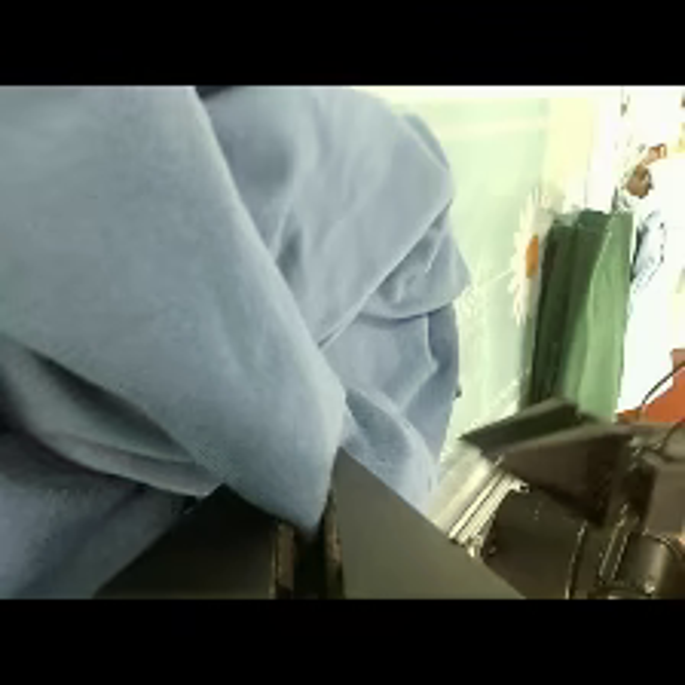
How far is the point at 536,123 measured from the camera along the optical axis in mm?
584

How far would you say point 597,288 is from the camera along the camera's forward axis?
26.70 inches

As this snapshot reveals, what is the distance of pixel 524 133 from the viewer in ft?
1.839

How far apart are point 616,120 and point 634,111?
0.314 feet

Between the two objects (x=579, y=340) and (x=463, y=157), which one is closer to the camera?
(x=463, y=157)

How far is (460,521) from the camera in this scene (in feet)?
1.835

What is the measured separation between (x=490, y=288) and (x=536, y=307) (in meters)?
0.144

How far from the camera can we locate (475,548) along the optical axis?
59.5cm

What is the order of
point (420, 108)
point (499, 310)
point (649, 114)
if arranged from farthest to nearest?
point (649, 114) > point (499, 310) > point (420, 108)

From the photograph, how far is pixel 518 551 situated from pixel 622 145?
526mm

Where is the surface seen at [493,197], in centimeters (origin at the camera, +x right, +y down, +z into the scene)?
(12.6, -11.3, 52.9)

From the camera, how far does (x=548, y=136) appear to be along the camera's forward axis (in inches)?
24.23

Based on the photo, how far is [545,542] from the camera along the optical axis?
0.572 meters

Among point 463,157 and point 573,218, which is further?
point 573,218

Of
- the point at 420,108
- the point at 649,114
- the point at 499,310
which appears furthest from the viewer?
the point at 649,114

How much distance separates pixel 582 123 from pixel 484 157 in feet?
0.849

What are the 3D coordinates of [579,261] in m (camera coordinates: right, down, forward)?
(0.238, -0.085, 0.671)

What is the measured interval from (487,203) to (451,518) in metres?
0.231

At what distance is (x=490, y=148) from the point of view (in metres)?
0.505

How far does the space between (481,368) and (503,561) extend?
162 mm

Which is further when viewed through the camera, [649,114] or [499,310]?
[649,114]

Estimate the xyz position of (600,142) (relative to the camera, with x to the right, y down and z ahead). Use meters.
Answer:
(0.297, -0.224, 0.775)

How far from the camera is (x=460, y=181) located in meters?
0.471
